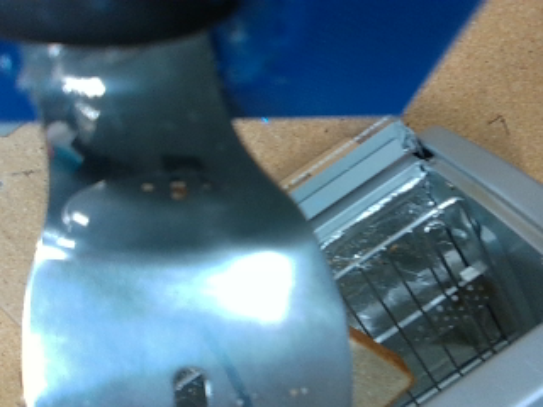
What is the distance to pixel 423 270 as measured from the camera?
0.39 meters

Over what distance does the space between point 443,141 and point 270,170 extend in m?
0.14

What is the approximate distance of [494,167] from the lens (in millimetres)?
291

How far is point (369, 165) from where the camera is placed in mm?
348

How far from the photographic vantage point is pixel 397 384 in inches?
12.76

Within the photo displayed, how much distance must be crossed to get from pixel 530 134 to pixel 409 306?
0.625 ft

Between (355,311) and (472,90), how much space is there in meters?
0.20

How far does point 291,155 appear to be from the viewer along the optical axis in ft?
1.34

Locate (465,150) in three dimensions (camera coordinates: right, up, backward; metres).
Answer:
(0.112, 0.031, -0.313)

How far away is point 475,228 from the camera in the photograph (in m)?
0.32

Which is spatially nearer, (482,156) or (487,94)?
(482,156)

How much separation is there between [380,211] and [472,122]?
0.488 ft

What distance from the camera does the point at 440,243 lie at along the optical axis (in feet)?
1.27

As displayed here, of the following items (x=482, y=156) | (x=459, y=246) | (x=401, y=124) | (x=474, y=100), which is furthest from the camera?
(x=474, y=100)

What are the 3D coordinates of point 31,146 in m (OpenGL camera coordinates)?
(-0.171, 0.038, -0.361)

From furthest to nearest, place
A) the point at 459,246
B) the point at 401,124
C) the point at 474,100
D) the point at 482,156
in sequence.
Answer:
the point at 474,100, the point at 459,246, the point at 401,124, the point at 482,156

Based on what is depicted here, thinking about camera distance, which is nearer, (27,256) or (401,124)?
(401,124)

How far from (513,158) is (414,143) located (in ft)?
0.54

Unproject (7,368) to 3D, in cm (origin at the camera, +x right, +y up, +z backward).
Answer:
(-22.0, -13.6, -42.3)

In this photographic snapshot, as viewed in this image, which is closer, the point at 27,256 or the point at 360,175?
the point at 360,175

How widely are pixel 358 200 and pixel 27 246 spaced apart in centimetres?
24.5

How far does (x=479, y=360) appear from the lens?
1.433 ft

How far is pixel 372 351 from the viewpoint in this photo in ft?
1.02
